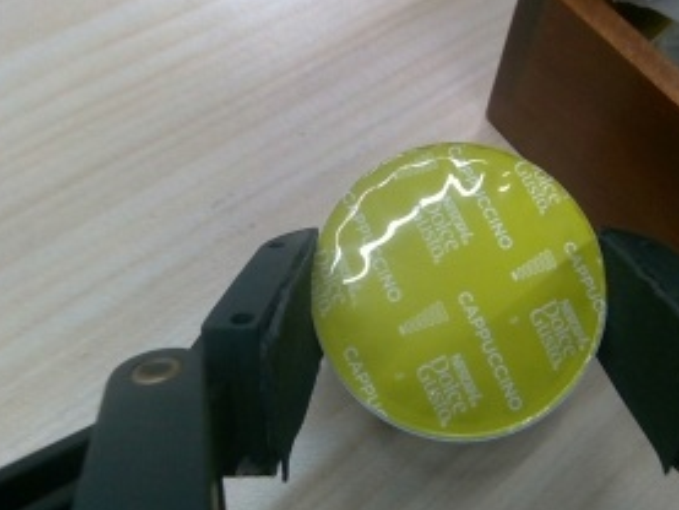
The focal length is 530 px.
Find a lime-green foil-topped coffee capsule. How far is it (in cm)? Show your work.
Location: (459, 273)
Edge pixels: (458, 145), (458, 437)
Apparent span = 437 − 145 = 292 px
Actual span ≈ 4.6 cm
Depth = focal length × actual span ÷ apparent span = 530 × 4.6 ÷ 292 = 8.3 cm
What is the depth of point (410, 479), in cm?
12.0
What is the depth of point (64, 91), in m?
0.152
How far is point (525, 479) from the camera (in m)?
0.121
